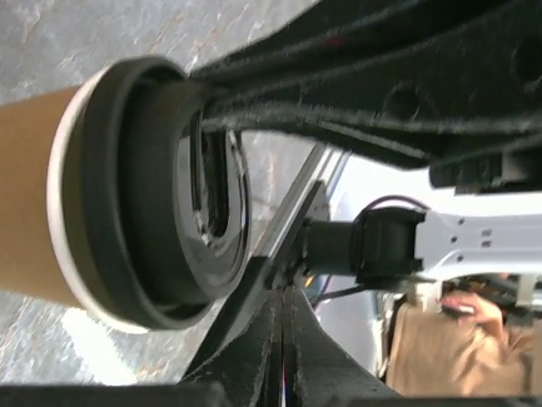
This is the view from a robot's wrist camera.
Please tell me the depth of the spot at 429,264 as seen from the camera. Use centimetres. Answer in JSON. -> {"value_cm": 46}
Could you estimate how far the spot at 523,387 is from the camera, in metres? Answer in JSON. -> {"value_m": 1.16}
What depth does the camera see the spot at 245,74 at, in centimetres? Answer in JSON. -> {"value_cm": 14}
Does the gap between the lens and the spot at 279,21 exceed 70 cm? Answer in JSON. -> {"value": false}
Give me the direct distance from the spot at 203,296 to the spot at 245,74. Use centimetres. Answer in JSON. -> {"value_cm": 7}
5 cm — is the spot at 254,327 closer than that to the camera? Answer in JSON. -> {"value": false}
